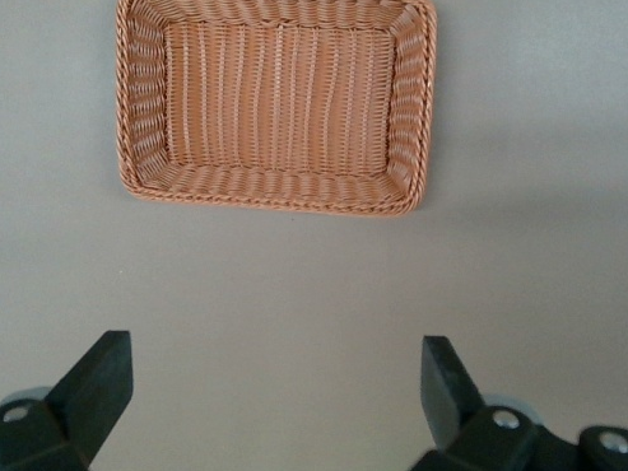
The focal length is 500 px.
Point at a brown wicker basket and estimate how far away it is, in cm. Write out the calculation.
Position in the image: (271, 94)
Endpoints: (118, 89), (431, 102)
Size in the image = sqrt((431 - 118)**2 + (102 - 89)**2) = 313 px
Real size ~ 34.7 cm
Depth = focal length * real size / size in the image = 500 * 34.7 / 313 = 55.4 cm
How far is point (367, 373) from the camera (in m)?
0.65
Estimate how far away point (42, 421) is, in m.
0.11
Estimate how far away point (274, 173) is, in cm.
61.4
